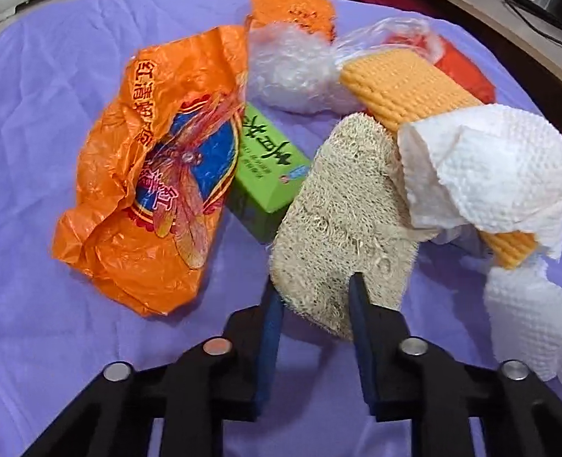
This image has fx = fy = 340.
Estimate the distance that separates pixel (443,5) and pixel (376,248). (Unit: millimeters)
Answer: 582 millimeters
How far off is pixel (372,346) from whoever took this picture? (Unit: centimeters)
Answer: 8.2 centimeters
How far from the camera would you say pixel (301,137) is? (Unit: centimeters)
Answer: 21.5 centimeters
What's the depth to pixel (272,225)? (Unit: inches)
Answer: 6.3 inches
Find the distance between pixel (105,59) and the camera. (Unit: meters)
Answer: 0.239 meters
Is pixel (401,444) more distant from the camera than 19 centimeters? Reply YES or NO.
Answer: NO
